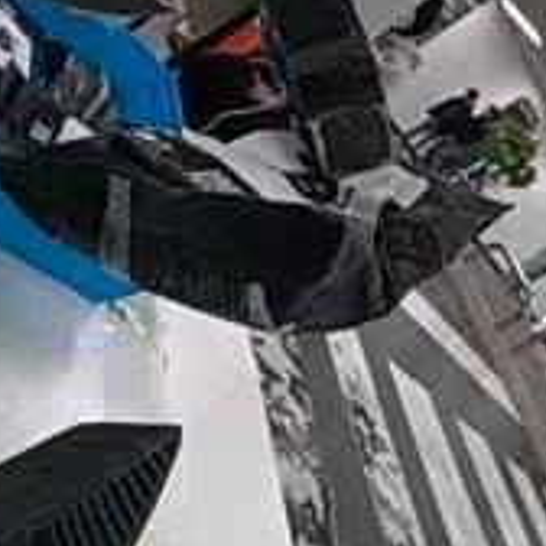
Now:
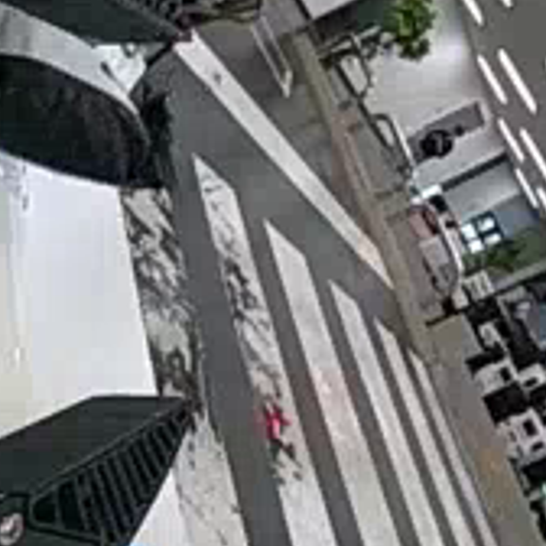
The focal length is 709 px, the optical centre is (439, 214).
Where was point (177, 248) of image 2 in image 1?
[304, 393]
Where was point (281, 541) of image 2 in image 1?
out of view
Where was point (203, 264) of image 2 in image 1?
[330, 408]
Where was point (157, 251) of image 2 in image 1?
[286, 398]
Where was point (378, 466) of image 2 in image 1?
out of view
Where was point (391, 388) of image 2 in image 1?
[529, 532]
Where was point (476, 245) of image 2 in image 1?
out of view
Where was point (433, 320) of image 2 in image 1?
out of view
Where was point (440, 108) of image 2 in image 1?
out of view
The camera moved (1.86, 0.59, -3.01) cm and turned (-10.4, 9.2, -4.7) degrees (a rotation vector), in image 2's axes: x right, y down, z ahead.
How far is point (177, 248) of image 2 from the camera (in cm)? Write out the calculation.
Same point in image 1: (304, 393)
Lens distortion: small
Corrected for the turn = (304, 393) rotated by (10.4, -9.2, 4.7) degrees = (177, 249)
Disparity in y = 249 − 248 = 1 px, too small to triangulate
Depth by eye ≈ 273.9 cm
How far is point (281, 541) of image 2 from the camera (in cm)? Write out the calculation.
Same point in image 1: out of view, so can't triangulate
Depth by eye ≈ 239.0 cm
